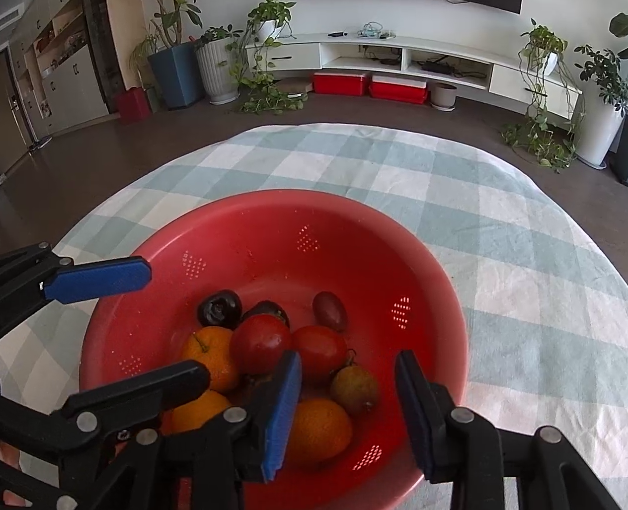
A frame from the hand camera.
<question>What's the camera depth reading for pixel (409, 302)?
A: 9 centimetres
B: 26 centimetres
C: 15 centimetres
D: 45 centimetres</question>
<answer>C</answer>
<question>So how far is pixel (436, 476) from pixel (520, 149)?
A: 175 centimetres
B: 89 centimetres
C: 345 centimetres</question>
<answer>A</answer>
<question>what depth is pixel (341, 303) at
A: 31 centimetres
B: 18 centimetres</question>
<answer>B</answer>
<question>Of pixel (552, 88) and pixel (428, 363), which is a longer way from the camera?
A: pixel (552, 88)
B: pixel (428, 363)</question>
<answer>A</answer>
<question>Roughly how far is pixel (409, 302) from pixel (552, 88) in the actual scene?
A: 368 centimetres
B: 177 centimetres
C: 85 centimetres</question>
<answer>B</answer>
<question>Please determine how far apart pixel (341, 303) and pixel (153, 169) are.
A: 93 centimetres
B: 167 centimetres</question>
<answer>B</answer>
<question>From this vantage point, how far off is pixel (520, 149)?
A: 208 centimetres
B: 129 centimetres</question>
<answer>B</answer>
